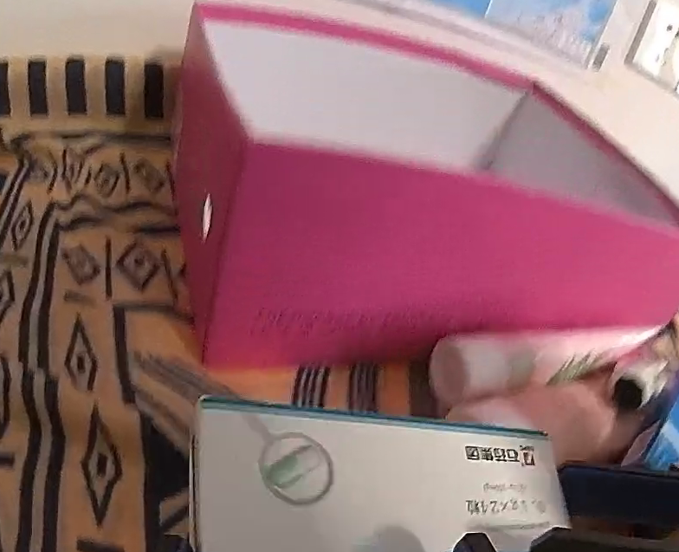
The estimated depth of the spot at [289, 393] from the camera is 219 mm.
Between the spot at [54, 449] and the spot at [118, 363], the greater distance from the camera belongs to the spot at [118, 363].
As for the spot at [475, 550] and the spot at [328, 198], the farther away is the spot at [328, 198].
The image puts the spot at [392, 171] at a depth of 179 mm.
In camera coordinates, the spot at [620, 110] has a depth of 520 mm.
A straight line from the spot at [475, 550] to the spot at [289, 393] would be 129 mm long.
